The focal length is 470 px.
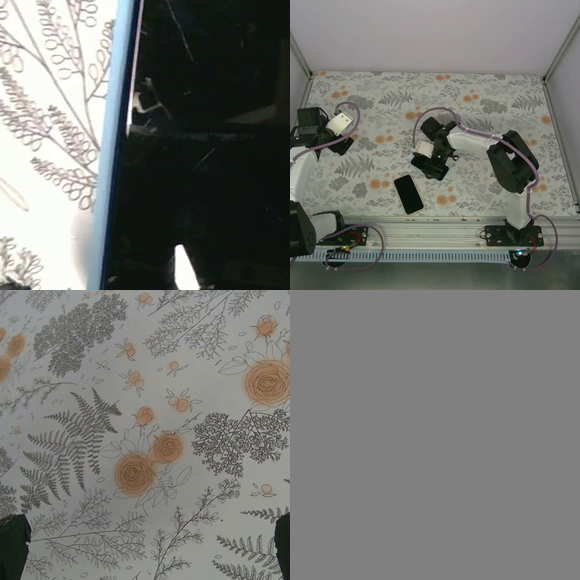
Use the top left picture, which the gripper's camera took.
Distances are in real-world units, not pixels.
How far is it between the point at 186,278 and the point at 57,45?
0.055 meters

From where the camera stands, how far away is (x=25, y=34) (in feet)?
0.339

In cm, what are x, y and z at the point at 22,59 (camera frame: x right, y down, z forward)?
(-2.4, -1.8, 10.5)

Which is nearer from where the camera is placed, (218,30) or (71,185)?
(218,30)

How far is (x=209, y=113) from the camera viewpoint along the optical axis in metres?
0.090

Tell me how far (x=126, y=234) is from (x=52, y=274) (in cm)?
2.5

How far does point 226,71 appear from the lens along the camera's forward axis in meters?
0.086

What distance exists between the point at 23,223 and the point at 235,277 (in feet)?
0.166

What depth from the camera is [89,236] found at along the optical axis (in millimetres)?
111

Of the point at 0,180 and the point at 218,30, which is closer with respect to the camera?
the point at 218,30

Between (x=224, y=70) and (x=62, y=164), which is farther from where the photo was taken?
(x=62, y=164)

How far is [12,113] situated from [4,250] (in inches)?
1.33

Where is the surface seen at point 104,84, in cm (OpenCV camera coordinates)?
(-0.7, -1.2, 10.0)

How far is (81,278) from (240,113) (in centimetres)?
5.6

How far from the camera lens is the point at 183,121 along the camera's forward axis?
0.303 feet

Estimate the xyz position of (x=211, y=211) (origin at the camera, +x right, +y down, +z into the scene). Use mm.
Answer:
(14, 13, 95)

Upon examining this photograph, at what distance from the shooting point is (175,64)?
90 mm

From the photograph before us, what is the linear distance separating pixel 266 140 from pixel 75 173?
43mm

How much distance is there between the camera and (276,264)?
92 mm

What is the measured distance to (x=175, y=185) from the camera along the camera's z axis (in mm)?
96

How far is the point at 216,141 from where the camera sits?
0.091m
